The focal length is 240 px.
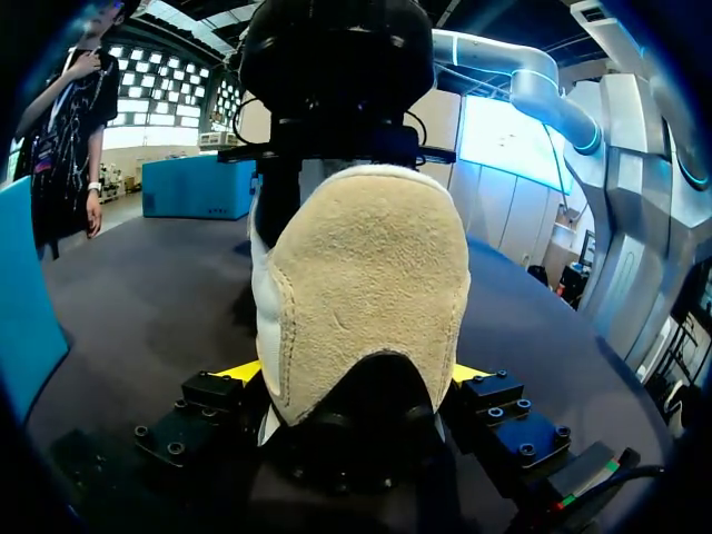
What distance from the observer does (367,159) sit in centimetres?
11.1

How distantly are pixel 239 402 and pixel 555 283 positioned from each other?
3221 millimetres

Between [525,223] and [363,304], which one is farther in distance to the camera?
[525,223]

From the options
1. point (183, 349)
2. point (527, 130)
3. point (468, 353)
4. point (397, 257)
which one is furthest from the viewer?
point (527, 130)

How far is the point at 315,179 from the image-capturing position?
4.83 inches

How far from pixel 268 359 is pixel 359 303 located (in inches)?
1.43

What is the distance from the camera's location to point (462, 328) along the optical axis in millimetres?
207

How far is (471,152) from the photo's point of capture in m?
1.67

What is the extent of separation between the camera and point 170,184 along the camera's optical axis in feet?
1.27

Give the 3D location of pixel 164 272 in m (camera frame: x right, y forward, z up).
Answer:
(-0.226, 0.213, 0.001)

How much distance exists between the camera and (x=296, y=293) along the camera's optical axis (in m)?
0.06

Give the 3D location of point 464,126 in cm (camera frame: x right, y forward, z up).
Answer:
(99.3, 164.6, 131.6)

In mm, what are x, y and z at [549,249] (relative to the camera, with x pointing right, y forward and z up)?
(2477, 2220, 290)

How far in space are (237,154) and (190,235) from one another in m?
0.32

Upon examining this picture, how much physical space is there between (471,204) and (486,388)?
7.978 feet

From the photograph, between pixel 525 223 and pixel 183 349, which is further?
pixel 525 223

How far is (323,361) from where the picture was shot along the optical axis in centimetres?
6.1

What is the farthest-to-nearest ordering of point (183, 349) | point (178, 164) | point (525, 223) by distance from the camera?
point (525, 223) → point (178, 164) → point (183, 349)

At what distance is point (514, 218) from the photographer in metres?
2.14

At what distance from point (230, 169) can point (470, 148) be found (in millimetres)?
1999

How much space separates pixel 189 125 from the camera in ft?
11.66
